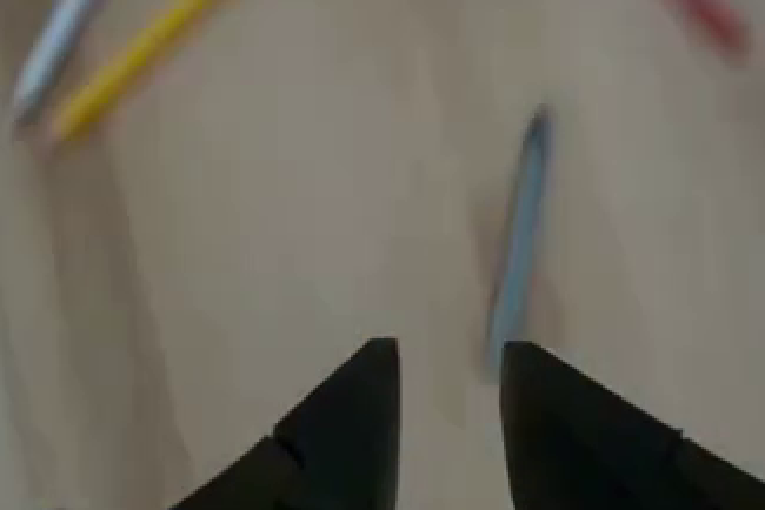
**Question:** how far do I still have to push forward to be even with the grey crayon at (516, 245)
I need it in cm.
**Answer:** 14 centimetres

**Question:** Is the grey crayon at (516, 245) leftward or rightward of the gripper?
**Answer:** Right

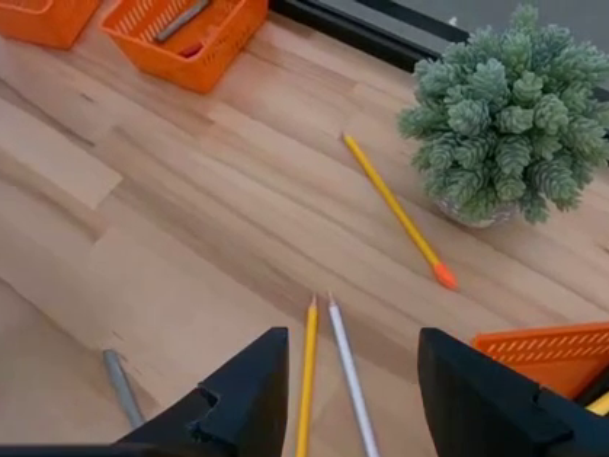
**Question:** how far do I still have to push forward to be even with the bin at (602, 384)
I need it in cm.
**Answer:** 18 centimetres

**Question:** Is the bin at (602, 384) leftward or rightward of the gripper?
**Answer:** Right

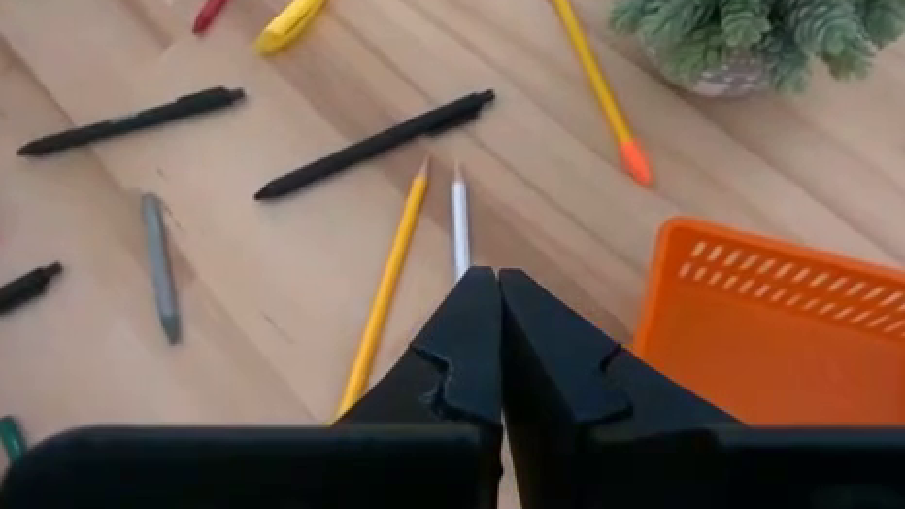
**Question:** how far do I still have to push forward to be even with the yellow pencil at (389, 284)
I need it in cm.
**Answer:** 19 centimetres

**Question:** Is the yellow pencil at (389, 284) leftward or rightward of the gripper?
**Answer:** Left

